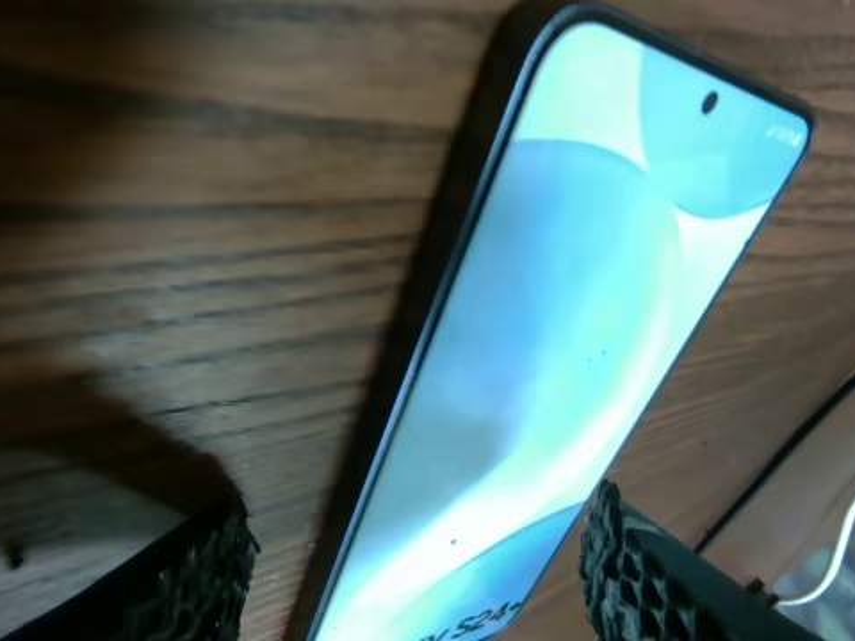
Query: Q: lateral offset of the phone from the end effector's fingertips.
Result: Roughly 31 mm right for the phone.
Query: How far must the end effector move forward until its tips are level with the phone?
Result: The phone is 17 mm ahead.
